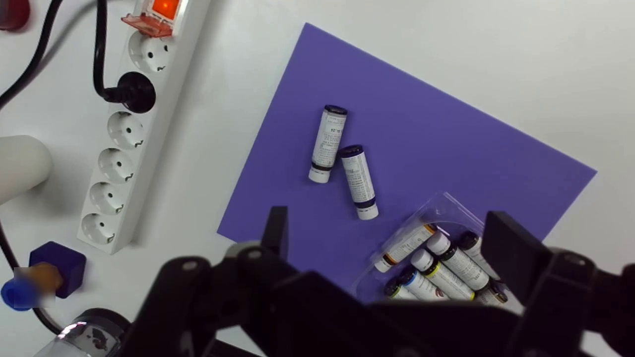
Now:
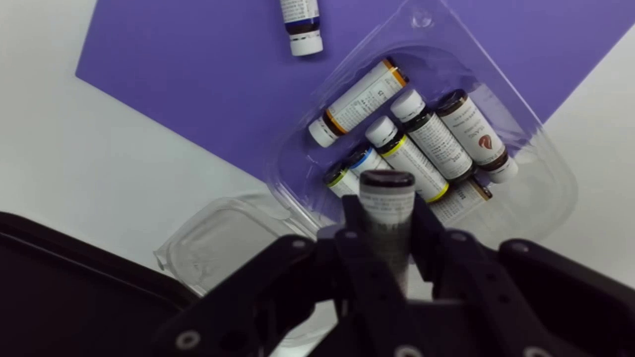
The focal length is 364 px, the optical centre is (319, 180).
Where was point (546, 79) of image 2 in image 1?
[533, 219]
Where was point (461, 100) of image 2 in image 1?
[475, 239]
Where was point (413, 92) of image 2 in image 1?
[442, 236]
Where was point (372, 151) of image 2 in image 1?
[417, 274]
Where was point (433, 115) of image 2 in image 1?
[457, 249]
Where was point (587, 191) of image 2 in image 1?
hidden
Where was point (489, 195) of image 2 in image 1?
[504, 300]
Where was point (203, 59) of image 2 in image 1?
[300, 219]
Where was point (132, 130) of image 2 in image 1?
hidden
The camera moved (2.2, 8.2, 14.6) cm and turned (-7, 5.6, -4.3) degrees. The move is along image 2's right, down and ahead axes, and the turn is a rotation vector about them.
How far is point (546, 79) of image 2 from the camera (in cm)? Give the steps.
Same point in image 1: (533, 219)
Lens distortion: small
Corrected for the turn = (533, 219) rotated by (7, -5.6, 4.3) degrees = (485, 187)
Disparity in y = 187 - 79 = 108 px
Pixels from centre = 187 - 180 = 7 px
Depth = (focal length * move down - pixels from centre * move ahead) / disparity = (364 * 8.2 - 7 * 14.6) / 108 = (2984.8 - 102.2) / 108 = 2882.6 / 108 = 26.7 cm
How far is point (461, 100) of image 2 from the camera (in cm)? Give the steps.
Same point in image 1: (475, 239)
Lens distortion: small
Corrected for the turn = (475, 239) rotated by (7, -5.6, 4.3) degrees = (430, 202)
Disparity in y = 202 - 100 = 102 px
Pixels from centre = 202 - 180 = 22 px
Depth = (focal length * move down - pixels from centre * move ahead) / disparity = (364 * 8.2 - 22 * 14.6) / 102 = (2984.8 - 321.2) / 102 = 2663.6 / 102 = 26.1 cm
